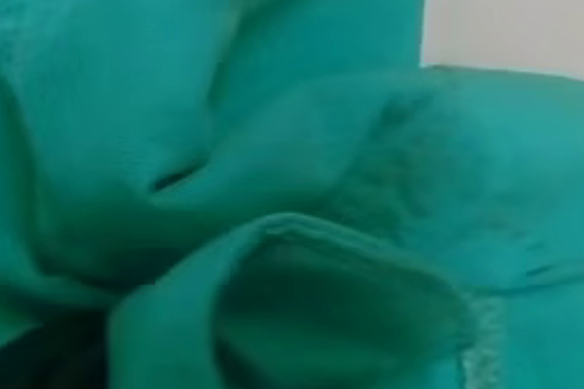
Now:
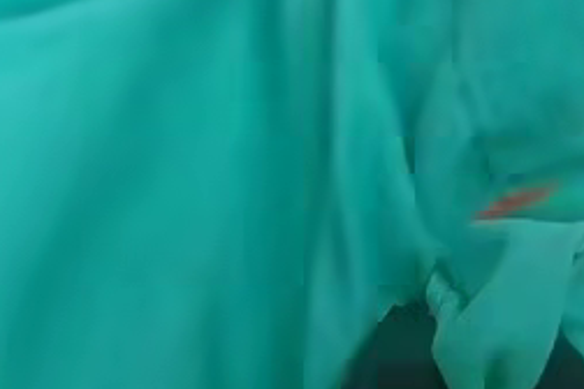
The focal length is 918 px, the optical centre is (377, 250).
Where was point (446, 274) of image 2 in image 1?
moved
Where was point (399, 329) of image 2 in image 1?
on the gripper
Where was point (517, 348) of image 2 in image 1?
moved
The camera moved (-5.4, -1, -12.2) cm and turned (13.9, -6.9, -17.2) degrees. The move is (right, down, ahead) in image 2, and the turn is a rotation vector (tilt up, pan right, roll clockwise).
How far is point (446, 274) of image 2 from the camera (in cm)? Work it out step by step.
Match in image 1: it moved, so can't triangulate
Depth by eye ≈ 9.0 cm
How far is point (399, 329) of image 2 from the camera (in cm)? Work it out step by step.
Match in image 1: it moves with the camera, so can't triangulate
Depth by eye ≈ 8.0 cm
